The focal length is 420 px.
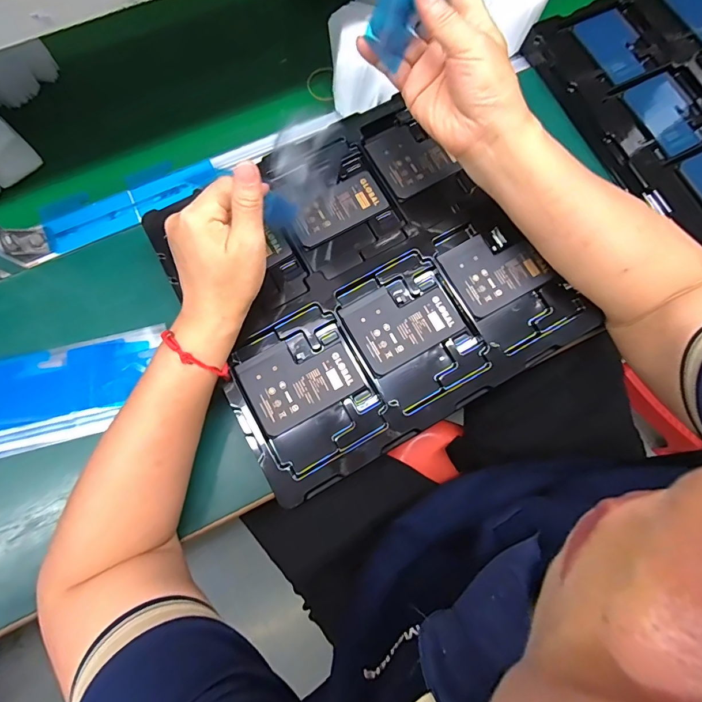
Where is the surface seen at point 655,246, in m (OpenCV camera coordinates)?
(0.235, -0.082, 0.329)

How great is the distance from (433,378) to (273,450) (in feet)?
0.477

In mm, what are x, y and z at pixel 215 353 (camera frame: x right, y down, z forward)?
(-101, 1, 307)

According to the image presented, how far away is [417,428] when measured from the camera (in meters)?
0.346

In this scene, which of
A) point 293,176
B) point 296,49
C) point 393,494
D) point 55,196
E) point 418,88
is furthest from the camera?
point 393,494

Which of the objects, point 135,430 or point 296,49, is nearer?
point 135,430

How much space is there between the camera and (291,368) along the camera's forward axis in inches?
13.86

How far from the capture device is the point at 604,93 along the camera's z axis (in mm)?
448

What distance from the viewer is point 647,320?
1.128 feet

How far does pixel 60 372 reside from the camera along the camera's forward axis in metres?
0.378

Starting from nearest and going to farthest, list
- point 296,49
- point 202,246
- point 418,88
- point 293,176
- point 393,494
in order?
1. point 202,246
2. point 418,88
3. point 293,176
4. point 296,49
5. point 393,494

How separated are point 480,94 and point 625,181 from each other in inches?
10.05

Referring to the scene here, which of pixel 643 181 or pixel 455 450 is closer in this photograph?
pixel 643 181

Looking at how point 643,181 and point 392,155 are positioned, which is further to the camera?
point 643,181

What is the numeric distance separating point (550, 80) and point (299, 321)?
15.91 inches

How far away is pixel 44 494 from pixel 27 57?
44.5cm

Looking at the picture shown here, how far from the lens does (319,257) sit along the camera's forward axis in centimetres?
36.9

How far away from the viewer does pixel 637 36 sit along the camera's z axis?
46.4 cm

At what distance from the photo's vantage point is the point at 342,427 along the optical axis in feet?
1.146

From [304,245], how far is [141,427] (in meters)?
0.197

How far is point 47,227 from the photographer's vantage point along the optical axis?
40.1 centimetres

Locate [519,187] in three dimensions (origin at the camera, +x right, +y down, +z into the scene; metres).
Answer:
(0.129, -0.128, 0.319)

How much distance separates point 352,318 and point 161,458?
183 mm
